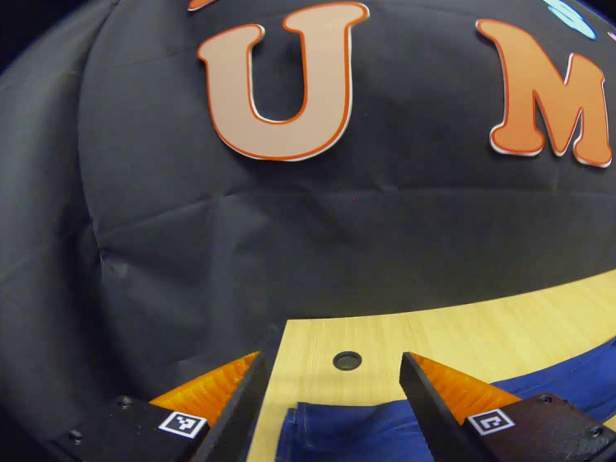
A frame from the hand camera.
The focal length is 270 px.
Q: Find out if the wooden table located at column 488, row 333 is farther than 200 mm from the camera
A: Yes.
Q: How far is pixel column 244, row 370 from the wooden table located at column 488, row 333? I need it in mm. Reply in plain English.
A: Approximately 453 mm.
Q: Of the two, pixel column 223, row 394 and pixel column 457, row 103, which one is farther back? Reply in plain English.
A: It would be pixel column 457, row 103.
Q: Report the depth value at pixel column 453, row 304. I need it in mm. Reply in plain English.
A: Its depth is about 464 mm.
Q: Length of the straight line joining pixel column 385, row 332 and pixel column 215, row 390? I need it in mm. Reply in plain English.
A: Looks like 412 mm.
Q: Is pixel column 168, row 407 more remote from the camera than pixel column 244, row 370?
A: No.
Q: What's the camera's distance to pixel column 385, row 332? I need it in mm. Reply in plain English.
A: About 438 mm.
Q: Looking at this photo, what's the depth of pixel column 215, row 390? I need it in mm. Reply in plain English.
A: It's roughly 95 mm from the lens.
